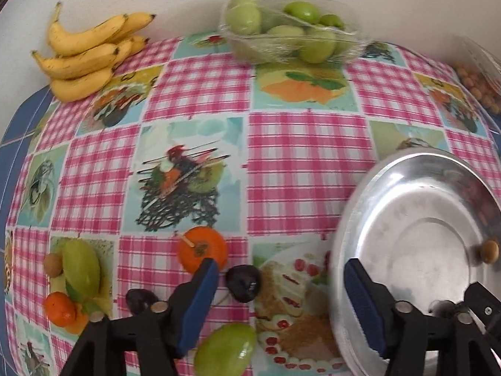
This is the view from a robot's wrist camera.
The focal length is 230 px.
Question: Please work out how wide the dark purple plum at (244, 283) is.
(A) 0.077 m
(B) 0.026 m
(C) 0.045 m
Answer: B

